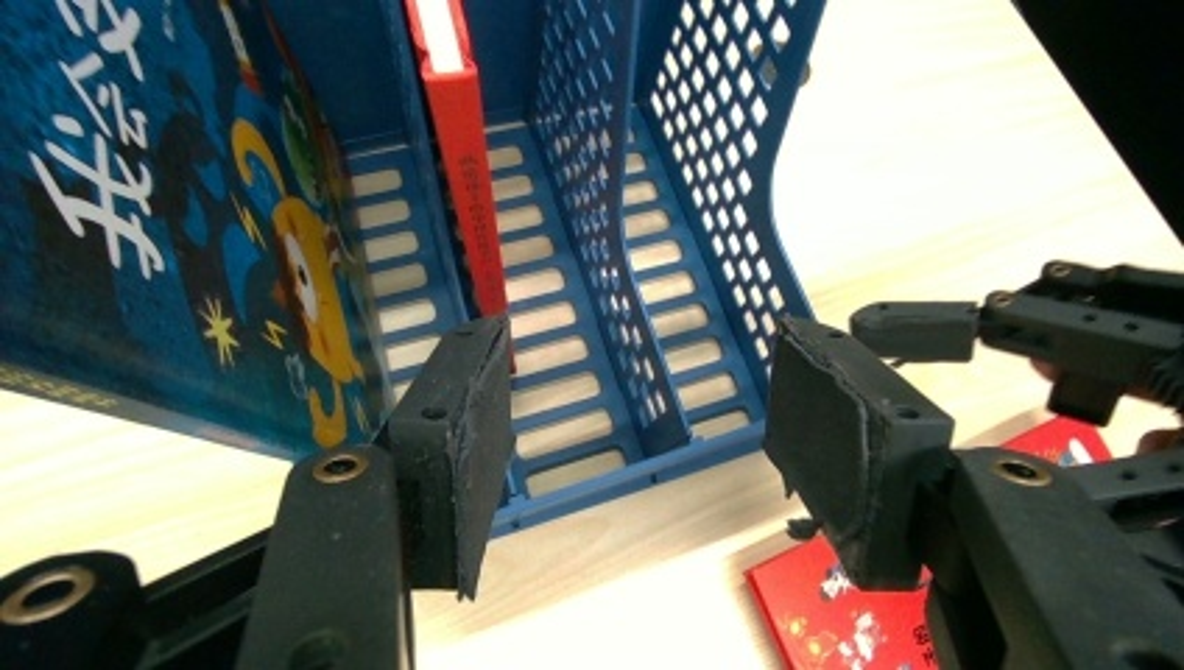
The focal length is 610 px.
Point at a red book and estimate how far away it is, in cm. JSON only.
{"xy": [467, 177], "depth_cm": 16.0}
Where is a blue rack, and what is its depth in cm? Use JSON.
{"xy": [624, 138], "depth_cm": 25.8}
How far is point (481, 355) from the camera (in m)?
0.091
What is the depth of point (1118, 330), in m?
0.178
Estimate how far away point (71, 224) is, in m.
0.110
